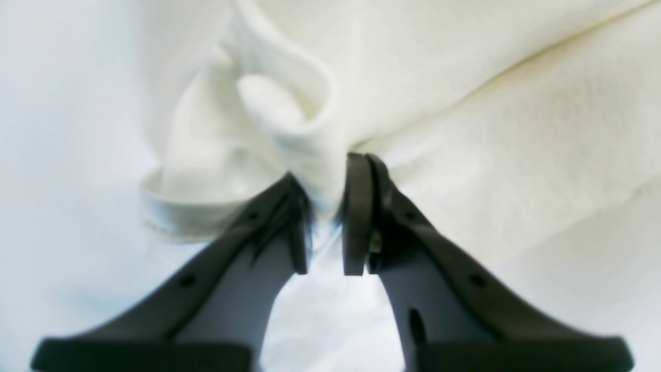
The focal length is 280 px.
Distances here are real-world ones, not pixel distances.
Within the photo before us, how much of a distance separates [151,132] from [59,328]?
0.704 ft

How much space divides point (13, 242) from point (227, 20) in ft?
0.729

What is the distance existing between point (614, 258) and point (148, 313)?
0.554ft

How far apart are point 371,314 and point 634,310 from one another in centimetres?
12.2

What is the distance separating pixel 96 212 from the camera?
0.522ft

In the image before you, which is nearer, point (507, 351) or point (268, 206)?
point (507, 351)

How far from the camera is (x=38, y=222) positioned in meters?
0.173

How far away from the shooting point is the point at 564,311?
0.132 m

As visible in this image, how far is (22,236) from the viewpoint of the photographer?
18.2cm

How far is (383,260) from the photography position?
95 mm

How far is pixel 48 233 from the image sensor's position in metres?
0.175

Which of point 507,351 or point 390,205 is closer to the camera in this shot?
point 507,351

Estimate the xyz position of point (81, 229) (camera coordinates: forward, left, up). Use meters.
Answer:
(0.168, 0.154, -0.024)

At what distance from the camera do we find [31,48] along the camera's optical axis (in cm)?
12.4

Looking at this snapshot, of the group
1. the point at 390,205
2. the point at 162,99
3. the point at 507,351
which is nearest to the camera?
the point at 507,351

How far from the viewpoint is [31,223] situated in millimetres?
175

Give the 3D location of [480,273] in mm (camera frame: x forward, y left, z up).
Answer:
(63, -33, -19)

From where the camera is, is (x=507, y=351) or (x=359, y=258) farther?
(x=359, y=258)

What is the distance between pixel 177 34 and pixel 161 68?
1.7 cm

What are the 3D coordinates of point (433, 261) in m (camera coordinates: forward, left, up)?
(0.066, -0.023, -0.017)

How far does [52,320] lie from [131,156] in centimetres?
19.0

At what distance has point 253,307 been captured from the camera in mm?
78

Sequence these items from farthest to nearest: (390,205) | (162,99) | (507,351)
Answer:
(162,99), (390,205), (507,351)
